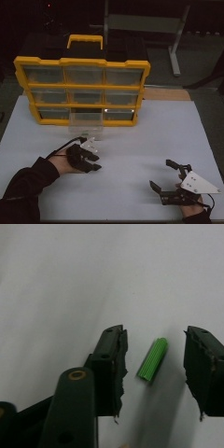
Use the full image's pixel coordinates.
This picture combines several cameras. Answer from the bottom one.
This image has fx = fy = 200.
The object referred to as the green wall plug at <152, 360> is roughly 2.6 cm long.
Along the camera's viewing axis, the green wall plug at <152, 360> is 11.1 cm out.
